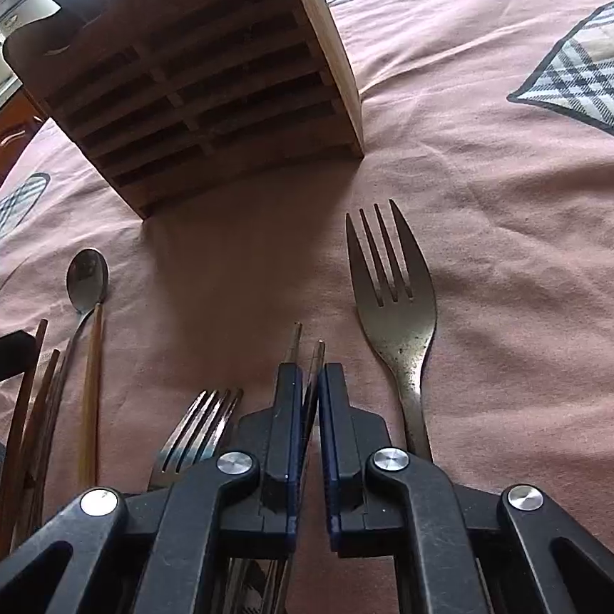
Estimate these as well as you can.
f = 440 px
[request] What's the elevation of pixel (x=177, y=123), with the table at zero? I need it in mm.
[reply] Approximately 48 mm
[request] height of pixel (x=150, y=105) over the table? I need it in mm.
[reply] Approximately 63 mm
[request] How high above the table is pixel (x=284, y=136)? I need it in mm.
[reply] Approximately 20 mm
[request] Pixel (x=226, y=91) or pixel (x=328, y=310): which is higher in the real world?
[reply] Pixel (x=226, y=91)
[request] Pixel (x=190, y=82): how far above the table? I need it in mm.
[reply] Approximately 65 mm
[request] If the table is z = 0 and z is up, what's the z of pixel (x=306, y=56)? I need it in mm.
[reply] Approximately 56 mm
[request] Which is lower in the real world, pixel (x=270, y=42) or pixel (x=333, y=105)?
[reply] Pixel (x=333, y=105)
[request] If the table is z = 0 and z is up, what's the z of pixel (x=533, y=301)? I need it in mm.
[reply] Approximately 0 mm
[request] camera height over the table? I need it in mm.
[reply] Approximately 126 mm
